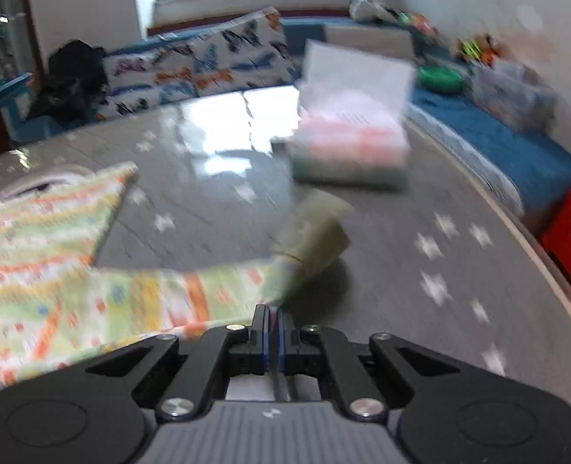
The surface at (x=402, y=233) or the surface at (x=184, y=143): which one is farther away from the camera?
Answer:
The surface at (x=184, y=143).
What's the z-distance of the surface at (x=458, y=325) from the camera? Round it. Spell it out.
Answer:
Twenty centimetres.
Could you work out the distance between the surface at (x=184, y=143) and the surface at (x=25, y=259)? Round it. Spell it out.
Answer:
Twenty-seven centimetres.
